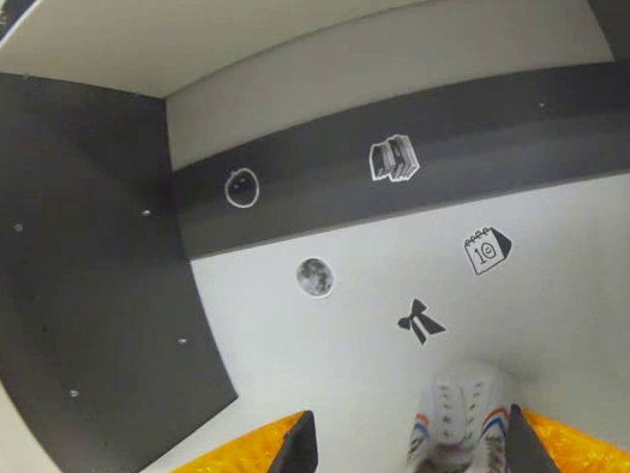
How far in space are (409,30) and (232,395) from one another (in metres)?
0.500

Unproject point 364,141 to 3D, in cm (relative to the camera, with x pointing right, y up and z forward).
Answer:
(4.2, 9.9, 34.1)

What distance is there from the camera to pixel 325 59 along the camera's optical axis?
0.349 metres

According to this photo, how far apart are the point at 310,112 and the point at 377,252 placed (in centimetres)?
16.8

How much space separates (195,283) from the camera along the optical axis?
0.439m

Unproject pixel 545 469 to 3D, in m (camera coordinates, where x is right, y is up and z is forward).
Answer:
(0.062, -0.078, 0.076)

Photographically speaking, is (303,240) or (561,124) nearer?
(561,124)

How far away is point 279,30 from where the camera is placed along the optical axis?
33.6 centimetres

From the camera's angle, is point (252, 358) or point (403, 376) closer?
point (403, 376)

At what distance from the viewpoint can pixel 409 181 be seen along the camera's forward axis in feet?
1.073

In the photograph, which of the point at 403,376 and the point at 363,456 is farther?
the point at 403,376

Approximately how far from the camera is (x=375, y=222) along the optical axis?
1.125ft

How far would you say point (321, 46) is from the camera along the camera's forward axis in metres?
0.350

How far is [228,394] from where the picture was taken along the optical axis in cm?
43.1

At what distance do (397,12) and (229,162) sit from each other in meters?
0.245

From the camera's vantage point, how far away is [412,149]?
12.74 inches

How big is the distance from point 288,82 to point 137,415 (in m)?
0.396

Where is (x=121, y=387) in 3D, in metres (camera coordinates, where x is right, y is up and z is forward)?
(-0.190, -0.150, 0.300)

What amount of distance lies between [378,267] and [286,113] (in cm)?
19.6

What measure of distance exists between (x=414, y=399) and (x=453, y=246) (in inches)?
7.01

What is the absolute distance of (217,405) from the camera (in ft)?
1.339
